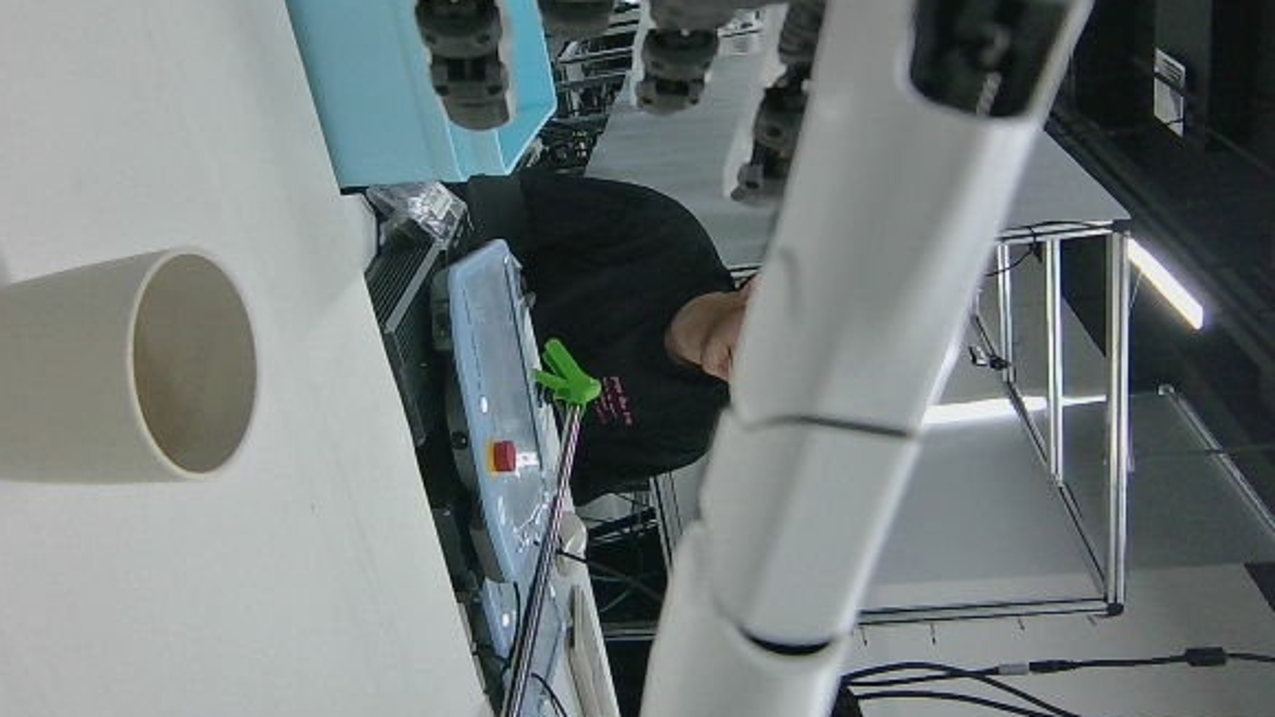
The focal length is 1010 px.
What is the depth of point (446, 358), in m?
0.90
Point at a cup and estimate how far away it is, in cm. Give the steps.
Location: (106, 373)
Edge pixels: (61, 273), (70, 481)
Size in pixels = √((70 - 61)² + (481 - 273)²) = 208 px
Physical size ≈ 6.7 cm
Depth = focal length · physical size / size in pixels = 1010 · 6.7 / 208 = 32.5 cm
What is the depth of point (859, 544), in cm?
9.3
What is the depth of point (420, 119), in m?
0.68
